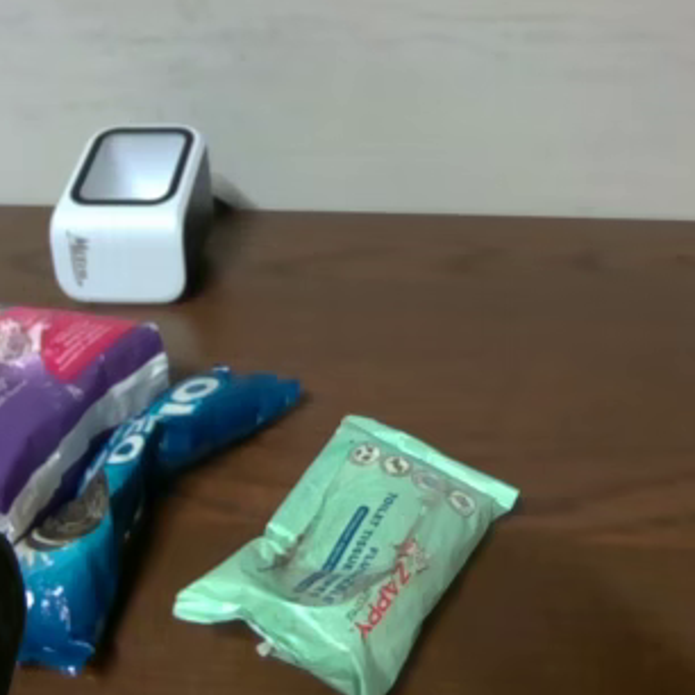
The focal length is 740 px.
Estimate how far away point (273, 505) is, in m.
0.335
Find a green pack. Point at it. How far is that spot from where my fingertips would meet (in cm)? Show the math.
Where the fingertips would meet: pixel (377, 592), depth ≈ 9.5 cm
Green pack: pixel (332, 584), depth ≈ 25.7 cm
Forward = object depth − fingertip depth = 25.7 − 9.5 = 16.2 cm
Right of the fingertips ≈ -1.6 cm
Down from the fingertips ≈ 5.7 cm
Total distance = √(forward² + right² + down²) = √(16.2² + (-1.6)² + 5.7²) = 17.2 cm
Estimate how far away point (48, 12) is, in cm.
56.3
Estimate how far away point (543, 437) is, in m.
0.372
